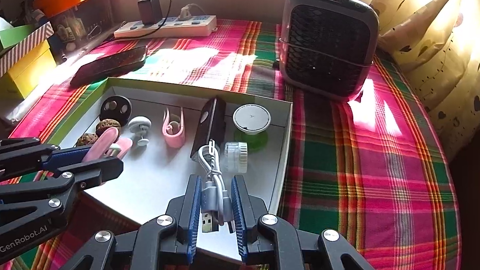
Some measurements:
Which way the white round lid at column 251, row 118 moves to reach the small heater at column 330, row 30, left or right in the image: right.
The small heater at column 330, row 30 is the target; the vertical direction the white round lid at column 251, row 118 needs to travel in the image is up.
